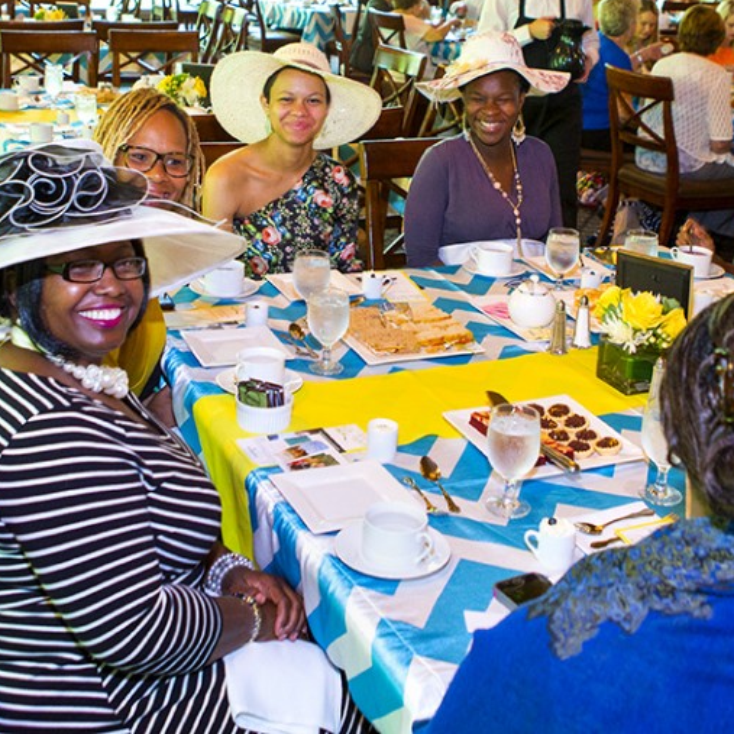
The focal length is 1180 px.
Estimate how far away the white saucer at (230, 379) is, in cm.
200.4
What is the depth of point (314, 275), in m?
2.299
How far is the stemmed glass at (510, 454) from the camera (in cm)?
159.0
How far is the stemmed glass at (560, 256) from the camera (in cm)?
262.1
